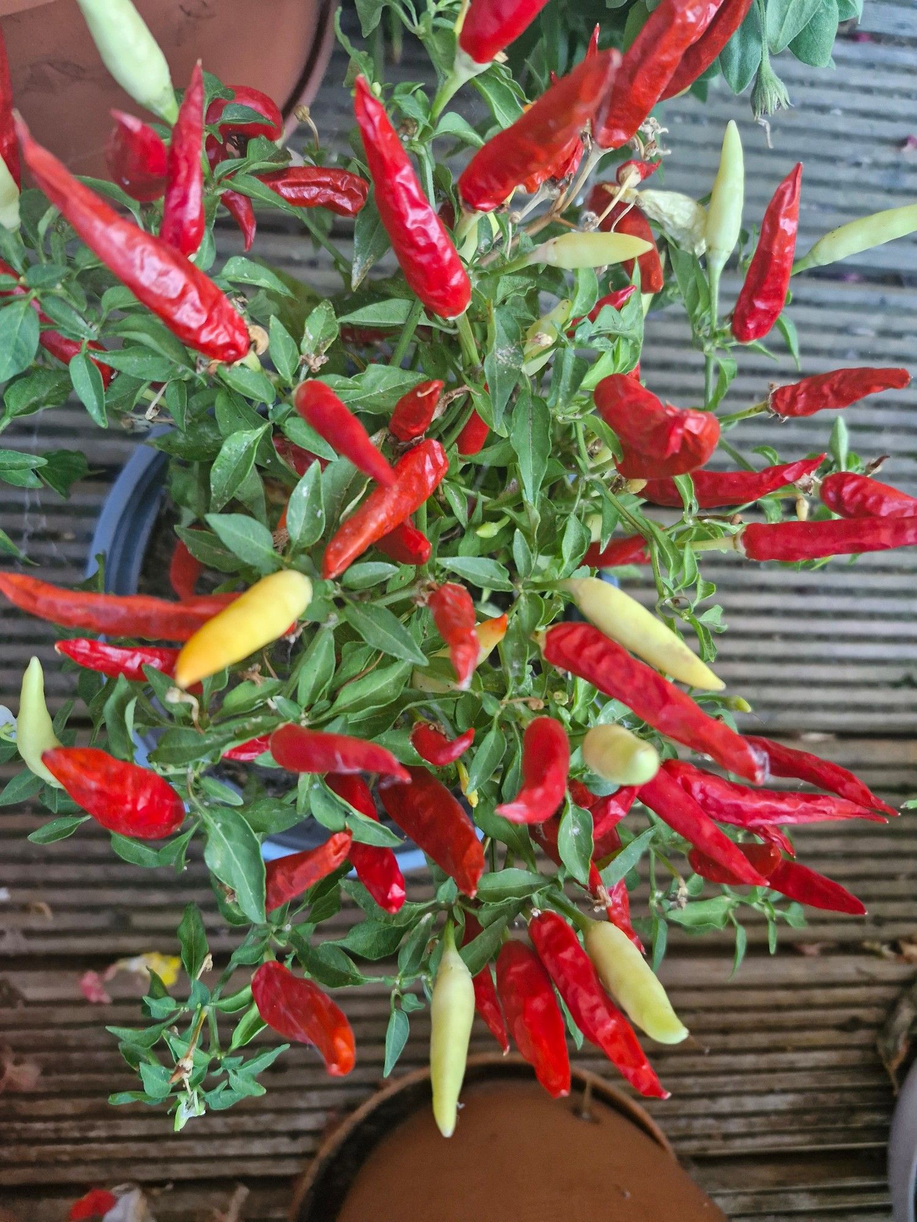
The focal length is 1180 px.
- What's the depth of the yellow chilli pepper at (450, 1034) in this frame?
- 10.1 inches
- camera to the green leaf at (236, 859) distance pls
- 9.5 inches
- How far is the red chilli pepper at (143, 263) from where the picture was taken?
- 8.5 inches
